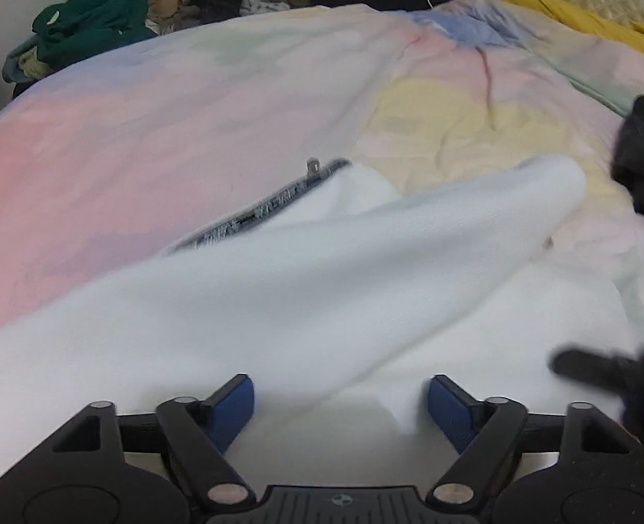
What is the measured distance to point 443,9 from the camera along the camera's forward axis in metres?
0.846

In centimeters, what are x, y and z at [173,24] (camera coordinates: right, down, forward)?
(-51.3, -81.5, 106.0)

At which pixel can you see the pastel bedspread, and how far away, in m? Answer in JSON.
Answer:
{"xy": [131, 135], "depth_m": 0.293}

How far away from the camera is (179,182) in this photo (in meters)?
0.257

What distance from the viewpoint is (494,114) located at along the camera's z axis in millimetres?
393

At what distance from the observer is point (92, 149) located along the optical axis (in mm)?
279

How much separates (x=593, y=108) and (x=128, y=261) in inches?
24.80

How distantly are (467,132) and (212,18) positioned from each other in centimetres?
103.6

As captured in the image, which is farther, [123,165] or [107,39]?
[107,39]

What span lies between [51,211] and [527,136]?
0.454 meters

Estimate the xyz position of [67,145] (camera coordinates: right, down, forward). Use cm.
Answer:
(-23.0, -10.8, 28.1)

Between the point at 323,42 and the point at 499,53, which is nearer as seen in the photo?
the point at 323,42

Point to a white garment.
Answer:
(338, 281)

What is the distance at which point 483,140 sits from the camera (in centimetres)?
34.8

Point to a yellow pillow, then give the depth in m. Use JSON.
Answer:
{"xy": [596, 27], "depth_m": 0.743}

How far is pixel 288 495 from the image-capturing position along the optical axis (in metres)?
0.058

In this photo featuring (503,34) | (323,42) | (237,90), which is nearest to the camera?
(237,90)

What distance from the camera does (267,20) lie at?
0.510m

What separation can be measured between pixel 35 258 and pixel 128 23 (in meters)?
1.170

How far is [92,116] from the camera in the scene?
0.313 m
